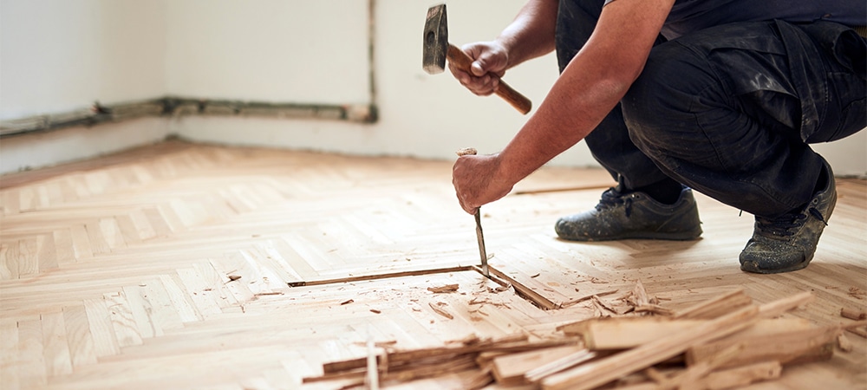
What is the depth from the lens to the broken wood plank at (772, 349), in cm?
119.9
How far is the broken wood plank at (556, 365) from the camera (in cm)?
115.8
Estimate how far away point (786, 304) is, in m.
1.209
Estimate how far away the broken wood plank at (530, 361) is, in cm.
119.8
